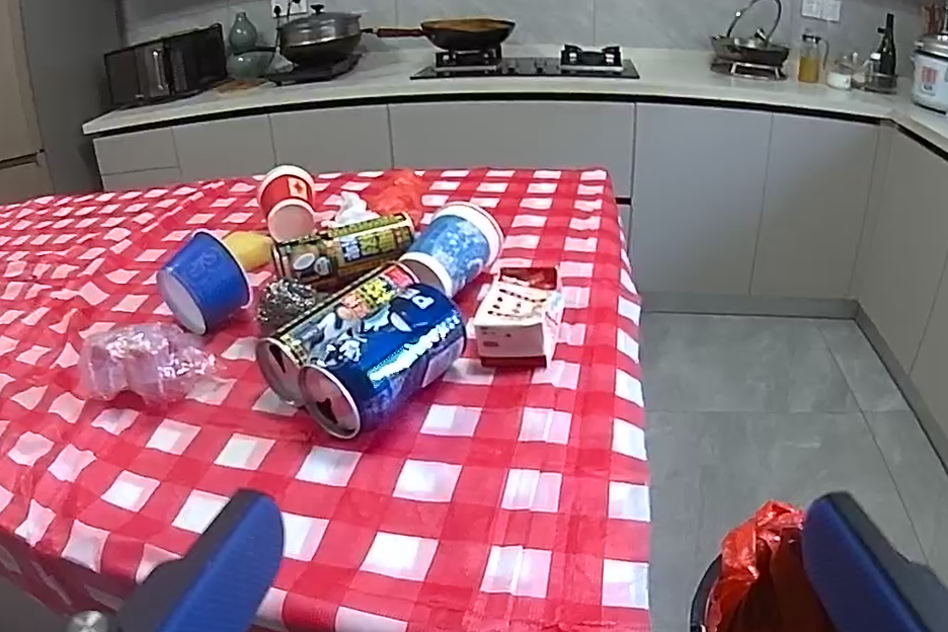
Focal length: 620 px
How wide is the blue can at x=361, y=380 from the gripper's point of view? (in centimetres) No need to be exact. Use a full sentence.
To fit around the blue can at x=361, y=380, the fingers should spread 5 cm.
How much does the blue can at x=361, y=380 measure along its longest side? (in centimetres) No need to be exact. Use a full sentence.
The span of the blue can at x=361, y=380 along its longest direction is 12 cm.
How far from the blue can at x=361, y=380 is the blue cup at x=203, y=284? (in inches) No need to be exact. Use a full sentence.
The distance separating the blue cup at x=203, y=284 and the blue can at x=361, y=380 is roughly 8 in.
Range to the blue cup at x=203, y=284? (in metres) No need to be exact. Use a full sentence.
The blue cup at x=203, y=284 has a depth from the camera of 0.46 m.
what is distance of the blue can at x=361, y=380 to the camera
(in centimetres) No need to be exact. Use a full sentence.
The blue can at x=361, y=380 has a depth from the camera of 35 cm.
